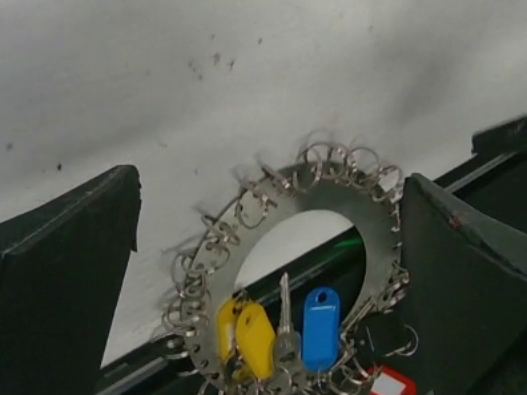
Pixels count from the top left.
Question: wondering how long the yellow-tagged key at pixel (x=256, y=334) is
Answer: Estimated 3.8 cm.

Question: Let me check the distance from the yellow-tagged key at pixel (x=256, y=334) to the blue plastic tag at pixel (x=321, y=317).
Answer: 4.3 cm

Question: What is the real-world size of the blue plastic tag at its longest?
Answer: It measures roughly 4.9 cm.

